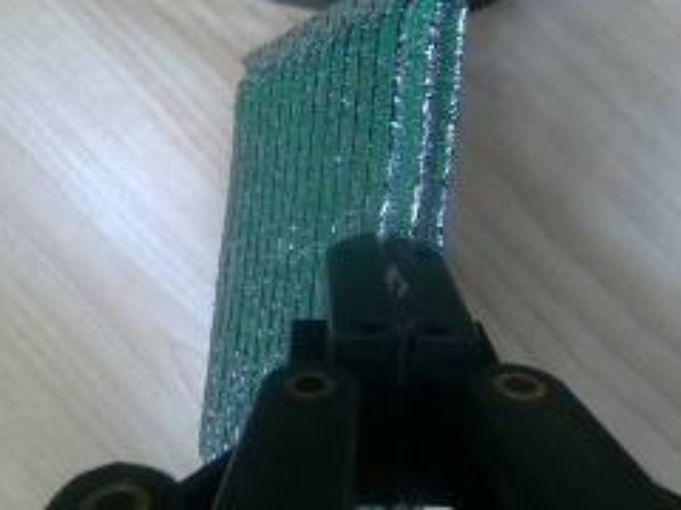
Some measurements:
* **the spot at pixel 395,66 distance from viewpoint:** 12 cm.
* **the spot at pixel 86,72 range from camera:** 20 cm.
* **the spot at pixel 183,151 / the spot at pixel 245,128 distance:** 3 cm.
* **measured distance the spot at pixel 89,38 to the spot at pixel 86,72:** 1 cm.
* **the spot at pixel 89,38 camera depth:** 20 cm.
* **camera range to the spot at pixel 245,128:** 19 cm.
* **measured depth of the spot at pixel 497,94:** 19 cm.
